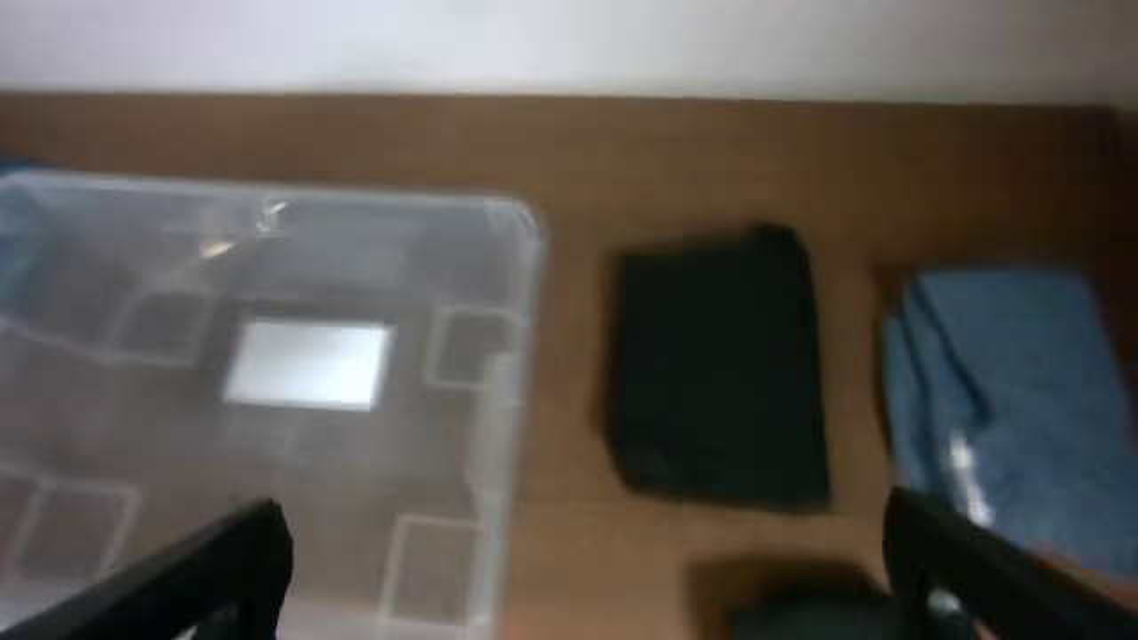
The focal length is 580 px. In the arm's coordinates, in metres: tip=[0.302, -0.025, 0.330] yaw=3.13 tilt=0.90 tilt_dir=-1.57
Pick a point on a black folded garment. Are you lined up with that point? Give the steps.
Black folded garment: at (721, 363)
Going straight down, the gripper lands at: (569, 591)
Error right in the picture: about 0.112 m
Error up in the picture: about 0.154 m
Picture right, in the arm's axes = (cos(yaw), sin(yaw)) = (cos(3.13), sin(3.13)) = (-1.000, 0.012)
Picture up, in the arm's axes = (-sin(yaw), cos(yaw)) = (-0.012, -1.000)
Move = error right * picture right + error up * picture up = 0.112 * (-1.000, 0.012) + 0.154 * (-0.012, -1.000) = (-0.114, -0.153) m
New position = tip + move = (0.302, -0.025) + (-0.114, -0.153) = (0.188, -0.178) m
Distance to move = sqrt((-0.114)^2 + (-0.153)^2) = 0.191 m
Lined up (within 0.02 m)? 0.191 >= 0.02, so no
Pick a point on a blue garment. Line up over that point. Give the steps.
Blue garment: at (996, 392)
Going straight down, the gripper lands at: (569, 591)
Error right in the picture: about 0.304 m
Error up in the picture: about 0.129 m
Picture right, in the arm's axes = (cos(yaw), sin(yaw)) = (cos(3.13), sin(3.13)) = (-1.000, 0.012)
Picture up, in the arm's axes = (-sin(yaw), cos(yaw)) = (-0.012, -1.000)
Move = error right * picture right + error up * picture up = 0.304 * (-1.000, 0.012) + 0.129 * (-0.012, -1.000) = (-0.306, -0.125) m
New position = tip + move = (0.302, -0.025) + (-0.306, -0.125) = (-0.004, -0.150) m
Distance to move = sqrt((-0.306)^2 + (-0.125)^2) = 0.331 m
Lined up already (within 0.02 m)? 0.331 >= 0.02, so no
